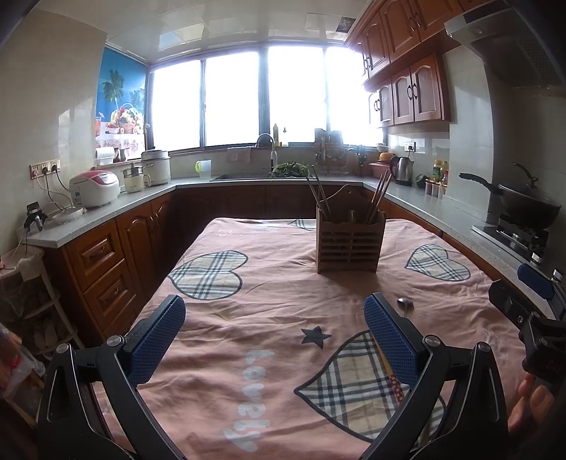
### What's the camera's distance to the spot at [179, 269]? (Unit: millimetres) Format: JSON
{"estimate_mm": 474}

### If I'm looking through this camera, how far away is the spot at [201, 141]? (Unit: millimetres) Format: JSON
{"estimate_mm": 2100}

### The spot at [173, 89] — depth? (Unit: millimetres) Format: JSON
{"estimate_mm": 1902}

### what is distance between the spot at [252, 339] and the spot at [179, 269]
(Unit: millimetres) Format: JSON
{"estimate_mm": 275}

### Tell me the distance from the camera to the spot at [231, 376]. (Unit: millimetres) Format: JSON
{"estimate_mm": 224}

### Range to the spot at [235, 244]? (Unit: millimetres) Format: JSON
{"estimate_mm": 601}

